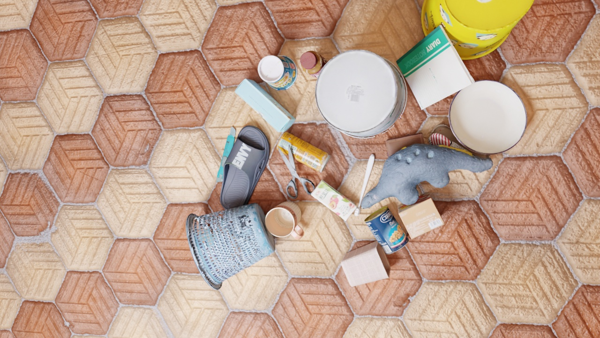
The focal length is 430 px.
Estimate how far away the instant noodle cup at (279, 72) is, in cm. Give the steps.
Opposite edges: (258, 72), (297, 72)
Physical span across the view ≈ 10.6 cm
Span in the image = 297 - 258 = 39 px
Distance from the camera = focal length · physical span / span in the image = 430 · 10.6 / 39 = 116.9 cm
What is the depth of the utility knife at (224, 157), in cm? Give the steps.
Opposite edges: (234, 127), (219, 182)
Physical span across the view ≈ 16.9 cm
Span in the image = √((234 - 219)² + (182 - 127)²) = 57 px
Distance from the camera = focal length · physical span / span in the image = 430 · 16.9 / 57 = 127.5 cm
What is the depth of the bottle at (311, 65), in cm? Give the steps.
Opposite edges: (300, 55), (322, 68)
Physical span across the view ≈ 6.4 cm
Span in the image = √((322 - 300)² + (68 - 55)²) = 26 px
Distance from the camera = focal length · physical span / span in the image = 430 · 6.4 / 26 = 105.8 cm
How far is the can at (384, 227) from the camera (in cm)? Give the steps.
Opposite edges: (374, 212), (399, 249)
Physical span across the view ≈ 12.3 cm
Span in the image = √((399 - 374)² + (249 - 212)²) = 45 px
Distance from the camera = focal length · physical span / span in the image = 430 · 12.3 / 45 = 117.5 cm
